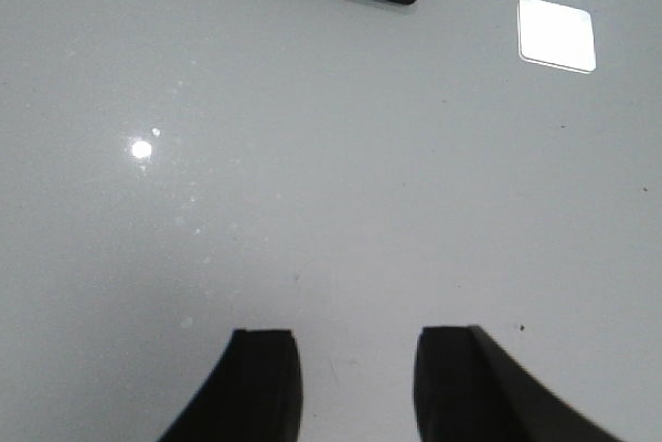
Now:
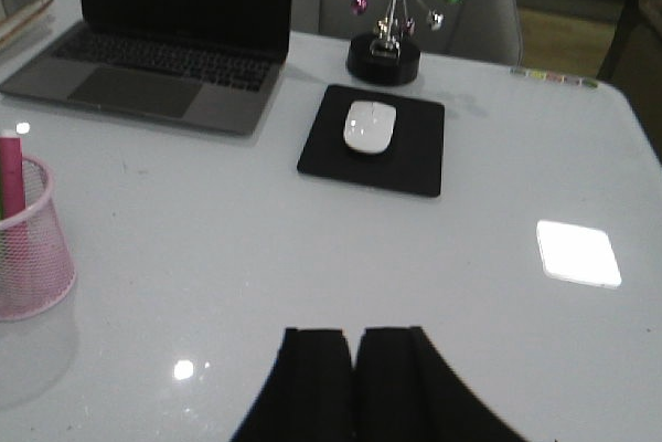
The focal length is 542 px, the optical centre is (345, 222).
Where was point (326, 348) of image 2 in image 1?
on the gripper
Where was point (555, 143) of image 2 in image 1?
out of view
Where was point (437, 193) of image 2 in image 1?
[412, 0]
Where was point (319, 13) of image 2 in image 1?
out of view
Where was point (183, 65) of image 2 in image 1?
out of view
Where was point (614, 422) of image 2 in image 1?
[587, 303]
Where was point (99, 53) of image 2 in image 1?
out of view
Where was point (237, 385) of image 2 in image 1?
[146, 271]
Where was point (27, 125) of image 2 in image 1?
out of view
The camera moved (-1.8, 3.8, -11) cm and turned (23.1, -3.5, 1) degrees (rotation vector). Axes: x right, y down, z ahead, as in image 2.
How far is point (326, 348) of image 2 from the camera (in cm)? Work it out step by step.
Same point in image 1: it moves with the camera, so can't triangulate
Depth ≈ 10.7 cm
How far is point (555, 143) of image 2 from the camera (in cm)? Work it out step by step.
Same point in image 1: out of view, so can't triangulate
Depth ≈ 71.6 cm
